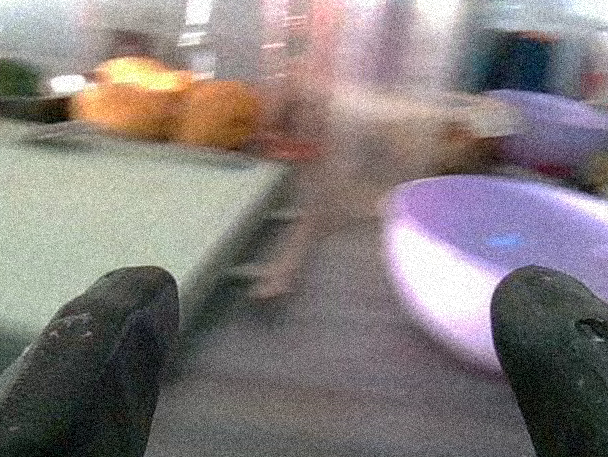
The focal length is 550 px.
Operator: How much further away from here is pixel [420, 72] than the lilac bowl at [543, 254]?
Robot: Around 9.0 cm.
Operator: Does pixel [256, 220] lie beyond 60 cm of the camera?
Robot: No.
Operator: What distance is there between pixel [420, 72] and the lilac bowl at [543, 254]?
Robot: Around 15.7 cm.
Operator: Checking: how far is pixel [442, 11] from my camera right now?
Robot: Around 37.1 cm.
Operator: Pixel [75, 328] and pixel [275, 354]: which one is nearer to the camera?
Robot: Pixel [75, 328].
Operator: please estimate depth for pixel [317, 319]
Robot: Around 27.4 cm.
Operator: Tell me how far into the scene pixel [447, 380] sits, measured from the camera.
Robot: Around 23.9 cm.
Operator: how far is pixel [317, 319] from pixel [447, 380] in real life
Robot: Around 6.9 cm.
